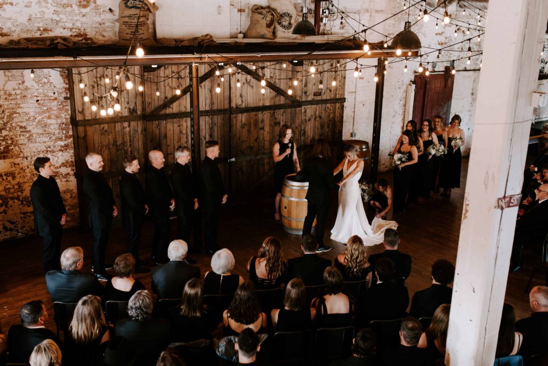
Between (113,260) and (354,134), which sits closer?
(113,260)

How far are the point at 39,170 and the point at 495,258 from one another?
5.21m

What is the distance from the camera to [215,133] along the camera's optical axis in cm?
954

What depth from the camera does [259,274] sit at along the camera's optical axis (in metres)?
5.59

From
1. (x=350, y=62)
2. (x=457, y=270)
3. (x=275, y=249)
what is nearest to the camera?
(x=457, y=270)

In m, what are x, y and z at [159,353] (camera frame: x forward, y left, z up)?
(4.39, 0.95, -1.41)

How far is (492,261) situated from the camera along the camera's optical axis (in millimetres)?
4016

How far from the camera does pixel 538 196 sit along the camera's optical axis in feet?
23.9

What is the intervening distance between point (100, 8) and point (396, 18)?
646 cm

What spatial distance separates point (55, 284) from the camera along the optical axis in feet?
16.7

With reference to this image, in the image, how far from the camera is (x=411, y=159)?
31.1ft

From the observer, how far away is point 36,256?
7602 millimetres

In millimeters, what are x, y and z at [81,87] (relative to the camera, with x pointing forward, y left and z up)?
(7914, 2859, 1423)

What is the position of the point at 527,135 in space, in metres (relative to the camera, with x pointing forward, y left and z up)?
(3.83, -1.82, 0.34)

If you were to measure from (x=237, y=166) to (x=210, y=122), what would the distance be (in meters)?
1.04

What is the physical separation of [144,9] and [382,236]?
5.13m

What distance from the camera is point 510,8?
11.4 ft

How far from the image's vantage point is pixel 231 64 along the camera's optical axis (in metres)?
9.01

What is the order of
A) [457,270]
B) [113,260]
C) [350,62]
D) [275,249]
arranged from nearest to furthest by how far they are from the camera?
[457,270], [275,249], [113,260], [350,62]

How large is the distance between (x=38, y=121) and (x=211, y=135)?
2882mm

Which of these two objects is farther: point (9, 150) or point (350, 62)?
point (350, 62)

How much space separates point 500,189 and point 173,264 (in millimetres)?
3101
